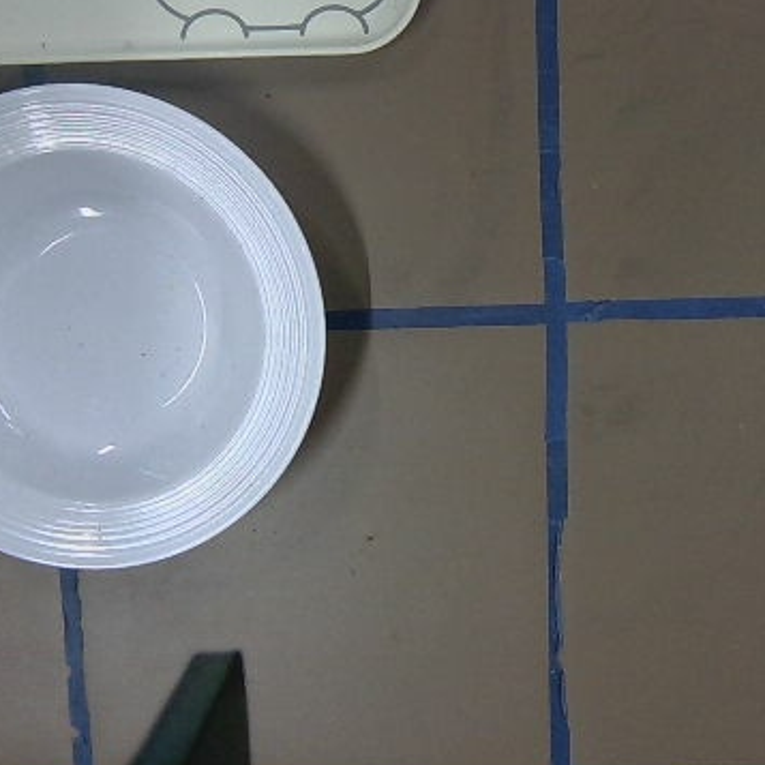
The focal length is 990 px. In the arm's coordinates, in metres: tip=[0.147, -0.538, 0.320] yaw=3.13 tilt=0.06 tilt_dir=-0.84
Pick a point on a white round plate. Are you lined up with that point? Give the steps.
White round plate: at (86, 328)
Where the gripper would land: (522, 393)
Error right in the image ~ -0.209 m
Error up in the image ~ 0.036 m
Image right, in the arm's axes = (cos(yaw), sin(yaw)) = (cos(3.13), sin(3.13)) = (-1.000, 0.012)
Image up, in the arm's axes = (-sin(yaw), cos(yaw)) = (-0.012, -1.000)
Move = error right * image right + error up * image up = -0.209 * (-1.000, 0.012) + 0.036 * (-0.012, -1.000) = (0.209, -0.039) m
Goal = tip + move = (0.147, -0.538) + (0.209, -0.039) = (0.356, -0.577) m
Length of the move = sqrt(0.209**2 + (-0.039)**2) = 0.213 m
Lined up (within 0.02 m)? 0.213 >= 0.02, so no
